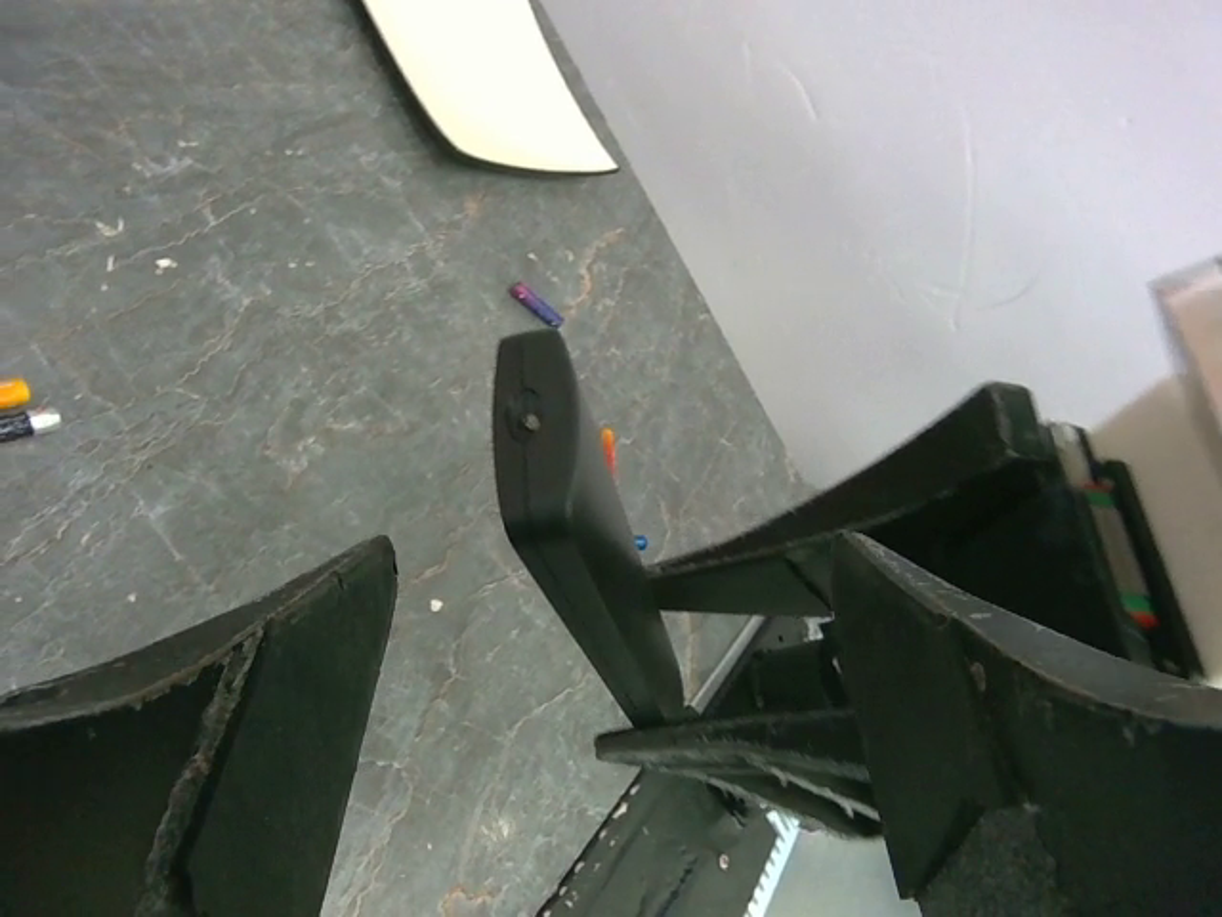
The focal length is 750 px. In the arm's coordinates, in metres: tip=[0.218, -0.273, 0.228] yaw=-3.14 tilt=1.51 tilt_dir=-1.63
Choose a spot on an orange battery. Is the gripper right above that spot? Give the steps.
Orange battery: pixel (14, 390)
Spot straight below the gripper: (611, 558)
Error right in the picture ≈ -0.102 m
Error up in the picture ≈ 0.106 m
Picture right, in the arm's axes = (cos(yaw), sin(yaw)) = (cos(-3.14), sin(-3.14)) = (-1.000, -0.002)
Picture up, in the arm's axes = (-sin(yaw), cos(yaw)) = (0.002, -1.000)
Move = error right * picture right + error up * picture up = -0.102 * (-1.000, -0.002) + 0.106 * (0.002, -1.000) = (0.102, -0.106) m
New position = tip + move = (0.218, -0.273) + (0.102, -0.106) = (0.320, -0.379) m
Length of the move = sqrt(0.102^2 + (-0.106)^2) = 0.147 m
Lined up (within 0.02 m)? 0.147 >= 0.02, so no
